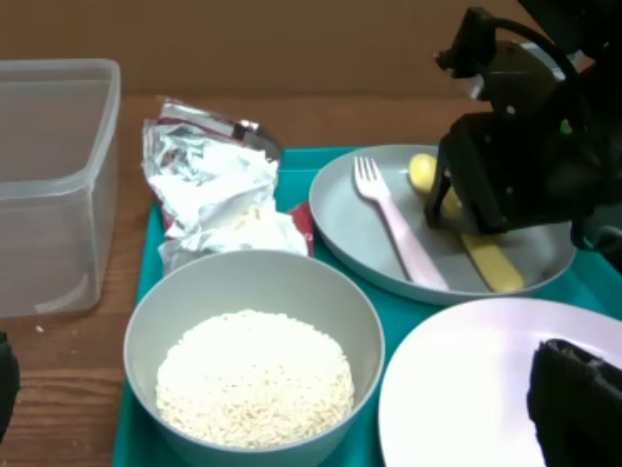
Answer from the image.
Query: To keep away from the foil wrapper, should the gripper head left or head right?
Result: right
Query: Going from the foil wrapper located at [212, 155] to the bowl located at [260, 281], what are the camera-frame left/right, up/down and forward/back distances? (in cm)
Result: right by 3.7 centimetres, down by 7.2 centimetres, back by 8.5 centimetres
